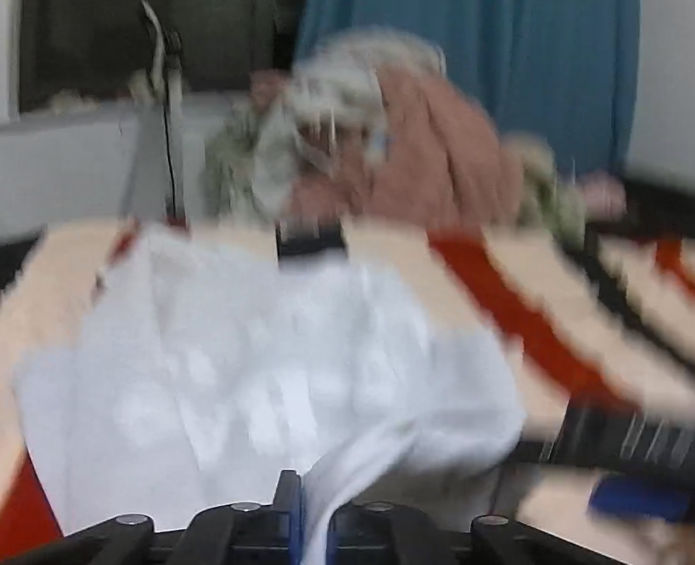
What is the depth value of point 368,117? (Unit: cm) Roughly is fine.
Somewhere near 130 cm.
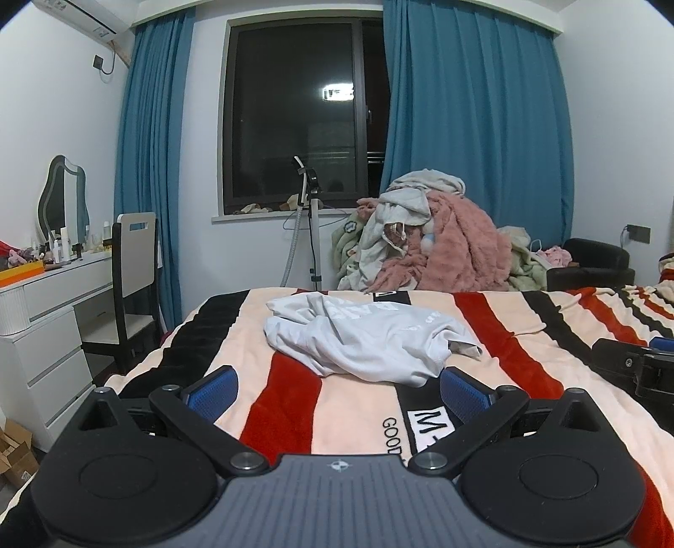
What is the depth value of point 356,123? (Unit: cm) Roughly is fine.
Somewhere near 193 cm.
